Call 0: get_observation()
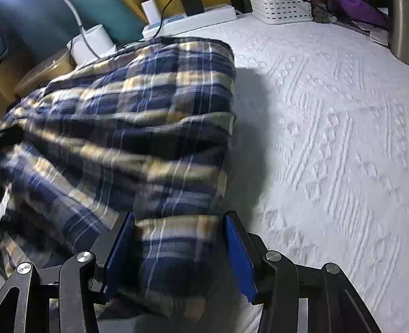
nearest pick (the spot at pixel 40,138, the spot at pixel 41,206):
the spot at pixel 41,206
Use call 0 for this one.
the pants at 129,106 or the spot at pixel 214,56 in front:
the pants at 129,106
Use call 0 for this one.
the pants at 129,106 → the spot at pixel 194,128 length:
53 mm
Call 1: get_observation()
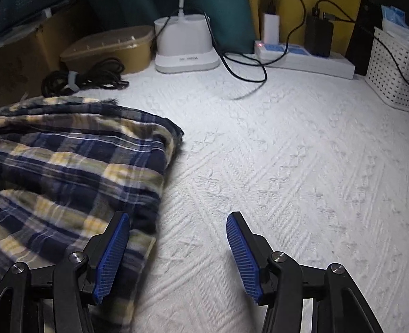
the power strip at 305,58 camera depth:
291 mm
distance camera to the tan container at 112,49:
268 mm
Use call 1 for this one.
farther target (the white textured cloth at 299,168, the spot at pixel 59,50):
the spot at pixel 59,50
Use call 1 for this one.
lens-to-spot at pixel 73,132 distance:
158 mm
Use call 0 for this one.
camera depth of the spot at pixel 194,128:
128 mm
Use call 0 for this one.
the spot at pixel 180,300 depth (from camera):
88 mm
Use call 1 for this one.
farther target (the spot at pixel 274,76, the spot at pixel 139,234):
the spot at pixel 274,76
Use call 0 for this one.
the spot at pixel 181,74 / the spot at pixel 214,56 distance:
37 mm
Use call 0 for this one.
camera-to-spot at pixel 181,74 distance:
151 mm
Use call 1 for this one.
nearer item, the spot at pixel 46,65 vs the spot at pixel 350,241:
the spot at pixel 350,241
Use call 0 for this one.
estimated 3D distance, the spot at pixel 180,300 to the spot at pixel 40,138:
160 mm
